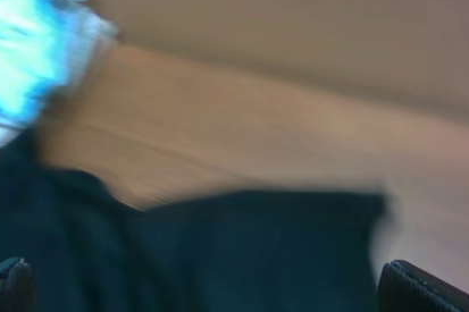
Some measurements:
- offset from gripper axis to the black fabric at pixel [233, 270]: Right by 0.03 m, then down by 0.20 m.
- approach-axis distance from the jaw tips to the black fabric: 0.21 m.
